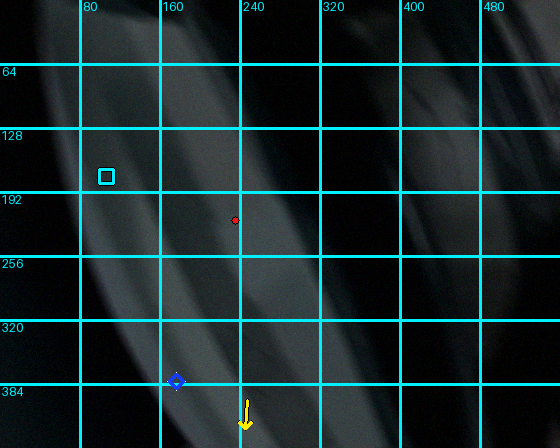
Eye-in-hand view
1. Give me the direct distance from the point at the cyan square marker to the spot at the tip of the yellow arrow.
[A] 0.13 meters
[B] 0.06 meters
[A] 0.13 meters
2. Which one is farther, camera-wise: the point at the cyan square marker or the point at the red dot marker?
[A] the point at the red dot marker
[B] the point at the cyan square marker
[A] the point at the red dot marker
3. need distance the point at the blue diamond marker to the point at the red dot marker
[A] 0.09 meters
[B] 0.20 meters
[A] 0.09 meters
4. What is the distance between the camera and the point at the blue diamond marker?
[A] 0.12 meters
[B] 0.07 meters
[A] 0.12 meters
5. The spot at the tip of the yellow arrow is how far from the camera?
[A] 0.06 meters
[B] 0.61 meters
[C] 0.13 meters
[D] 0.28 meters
[C] 0.13 meters
